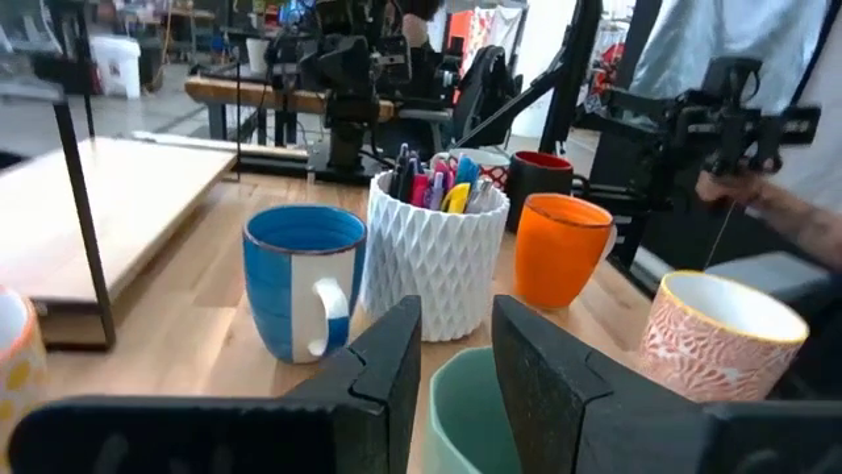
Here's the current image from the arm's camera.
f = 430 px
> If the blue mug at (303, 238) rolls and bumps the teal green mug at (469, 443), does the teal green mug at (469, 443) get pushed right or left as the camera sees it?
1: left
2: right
2
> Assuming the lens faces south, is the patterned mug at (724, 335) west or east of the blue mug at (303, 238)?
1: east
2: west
2
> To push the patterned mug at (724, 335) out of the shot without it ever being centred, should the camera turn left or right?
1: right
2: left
2
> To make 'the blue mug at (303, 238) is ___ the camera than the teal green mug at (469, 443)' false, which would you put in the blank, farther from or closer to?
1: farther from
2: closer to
2
